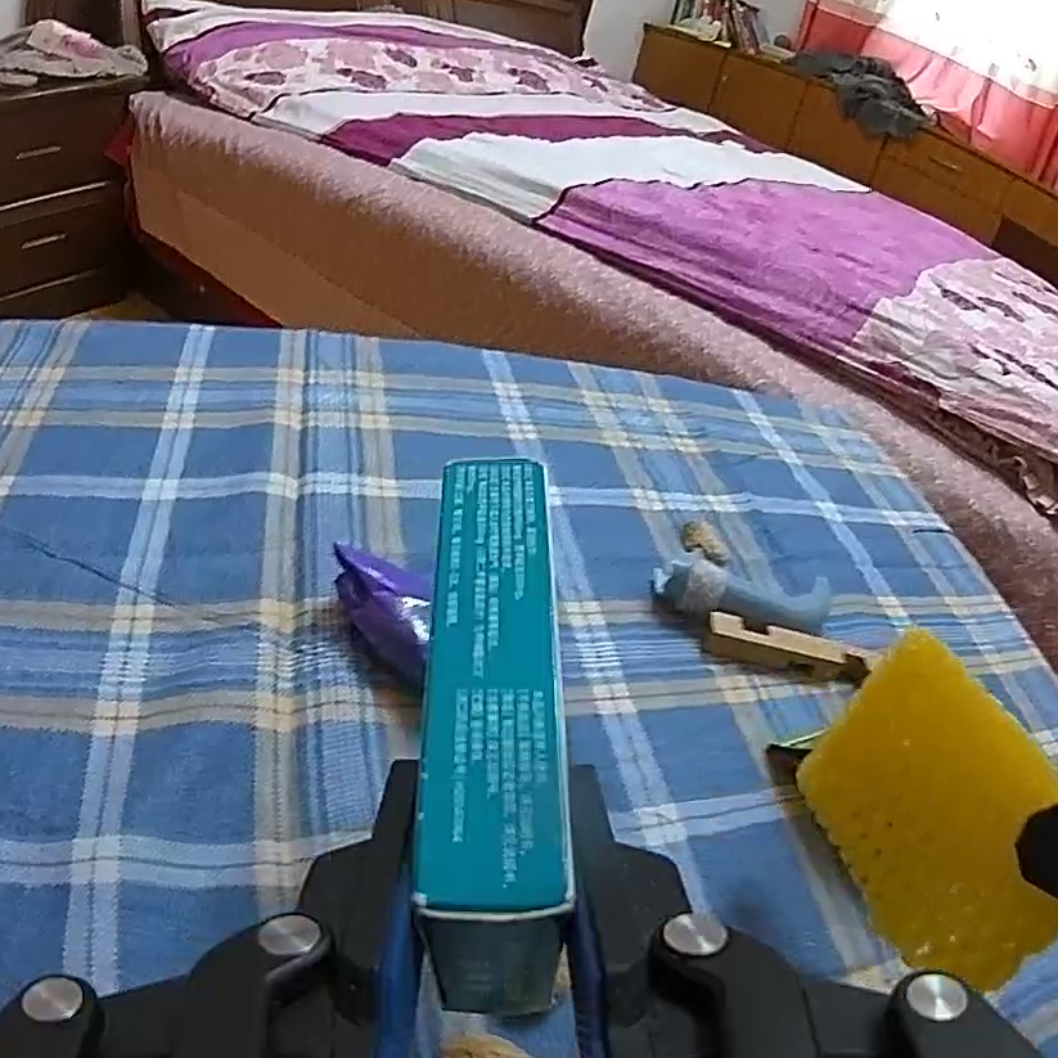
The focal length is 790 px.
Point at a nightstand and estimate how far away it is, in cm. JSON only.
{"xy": [23, 199], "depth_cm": 121.4}
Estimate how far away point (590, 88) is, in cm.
199.5
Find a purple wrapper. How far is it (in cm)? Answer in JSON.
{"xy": [387, 599], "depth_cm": 22.9}
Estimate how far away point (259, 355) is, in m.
0.360
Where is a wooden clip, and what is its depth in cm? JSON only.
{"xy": [773, 645], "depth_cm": 27.2}
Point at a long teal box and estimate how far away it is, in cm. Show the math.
Pixel: (495, 802)
Opposite edges: (422, 736), (563, 736)
Apparent size = 563 − 422 = 141 px
Real size ≈ 1.9 cm
Distance = focal length × real size ÷ apparent size = 790 × 1.9 ÷ 141 = 10.6 cm
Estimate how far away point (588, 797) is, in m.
0.112
